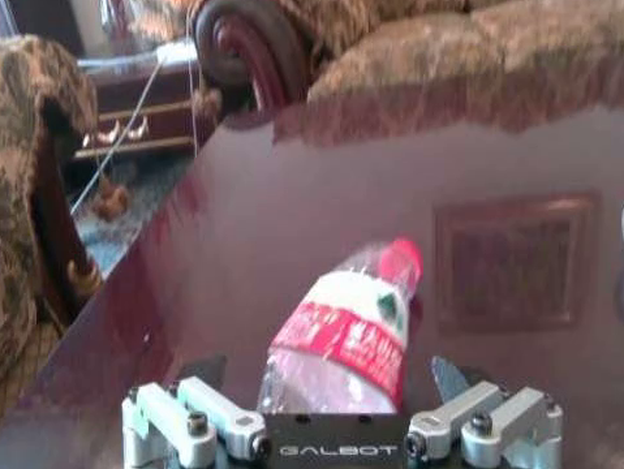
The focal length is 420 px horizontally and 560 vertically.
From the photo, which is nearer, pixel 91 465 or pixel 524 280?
pixel 91 465

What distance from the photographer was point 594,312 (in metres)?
0.311

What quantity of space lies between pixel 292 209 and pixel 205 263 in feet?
0.387

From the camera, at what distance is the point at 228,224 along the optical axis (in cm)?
51.3

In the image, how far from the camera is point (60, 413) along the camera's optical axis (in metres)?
0.325

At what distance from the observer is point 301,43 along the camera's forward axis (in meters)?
1.236

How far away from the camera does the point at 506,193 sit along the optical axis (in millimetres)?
456

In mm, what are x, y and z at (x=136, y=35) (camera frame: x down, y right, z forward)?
(-664, -782, 1846)

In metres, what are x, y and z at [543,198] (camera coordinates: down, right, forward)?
(-0.028, 0.236, 0.434)

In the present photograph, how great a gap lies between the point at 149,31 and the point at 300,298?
164.6 cm

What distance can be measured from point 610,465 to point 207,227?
0.416 meters

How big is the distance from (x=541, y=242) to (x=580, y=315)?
8.1cm

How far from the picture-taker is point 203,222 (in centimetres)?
52.8

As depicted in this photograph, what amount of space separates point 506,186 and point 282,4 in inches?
35.96

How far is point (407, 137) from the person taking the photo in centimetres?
61.6

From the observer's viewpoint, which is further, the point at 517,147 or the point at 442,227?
the point at 517,147

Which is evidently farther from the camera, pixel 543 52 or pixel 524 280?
pixel 543 52

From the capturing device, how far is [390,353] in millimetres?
248

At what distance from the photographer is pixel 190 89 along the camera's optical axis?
133.6cm

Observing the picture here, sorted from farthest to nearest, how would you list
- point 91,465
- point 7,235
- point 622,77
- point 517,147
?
point 7,235 > point 622,77 > point 517,147 > point 91,465

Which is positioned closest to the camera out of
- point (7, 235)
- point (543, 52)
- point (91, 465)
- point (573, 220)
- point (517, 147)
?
point (91, 465)

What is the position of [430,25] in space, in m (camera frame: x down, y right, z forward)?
(-0.525, 0.395, 1.410)

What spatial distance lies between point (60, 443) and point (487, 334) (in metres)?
0.319
